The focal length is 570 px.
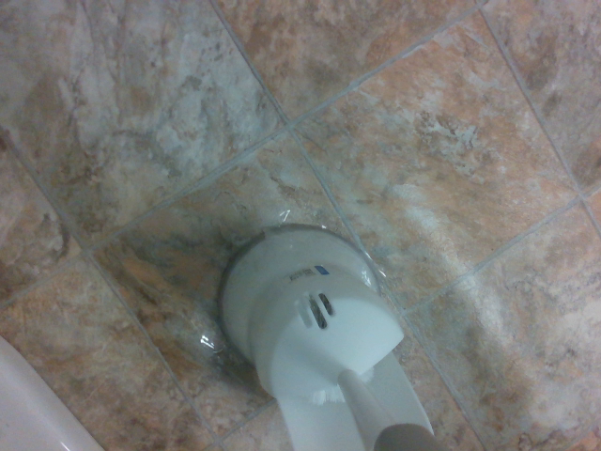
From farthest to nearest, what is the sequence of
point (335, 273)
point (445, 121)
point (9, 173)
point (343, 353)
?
point (445, 121), point (9, 173), point (335, 273), point (343, 353)

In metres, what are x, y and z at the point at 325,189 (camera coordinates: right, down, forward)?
(0.021, -0.027, 0.501)

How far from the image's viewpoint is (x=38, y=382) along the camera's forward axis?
0.479m

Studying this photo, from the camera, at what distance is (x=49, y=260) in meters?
0.474

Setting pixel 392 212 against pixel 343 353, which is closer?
pixel 343 353

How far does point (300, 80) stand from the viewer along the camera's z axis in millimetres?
488

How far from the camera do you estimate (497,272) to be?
0.530 metres

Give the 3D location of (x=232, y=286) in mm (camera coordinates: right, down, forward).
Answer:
(-58, 56, 477)

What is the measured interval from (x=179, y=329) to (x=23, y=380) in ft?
0.423

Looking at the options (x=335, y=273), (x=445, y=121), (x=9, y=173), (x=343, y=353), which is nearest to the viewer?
(x=343, y=353)

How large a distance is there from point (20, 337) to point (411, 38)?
0.418 metres

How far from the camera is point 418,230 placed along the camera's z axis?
0.515 metres

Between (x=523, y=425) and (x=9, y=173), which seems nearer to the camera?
(x=9, y=173)

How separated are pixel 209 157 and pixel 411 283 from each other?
0.213 meters

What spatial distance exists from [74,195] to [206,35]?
172mm

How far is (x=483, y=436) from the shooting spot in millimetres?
544

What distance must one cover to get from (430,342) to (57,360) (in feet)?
1.075

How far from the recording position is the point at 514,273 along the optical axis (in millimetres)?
533

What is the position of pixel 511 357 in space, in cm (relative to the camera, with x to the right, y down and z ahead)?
(19.7, 13.0, 54.0)

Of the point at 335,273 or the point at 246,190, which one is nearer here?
the point at 335,273

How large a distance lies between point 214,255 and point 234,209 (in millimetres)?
44

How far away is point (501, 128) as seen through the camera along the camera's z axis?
519 millimetres

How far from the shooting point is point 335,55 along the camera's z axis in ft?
1.608
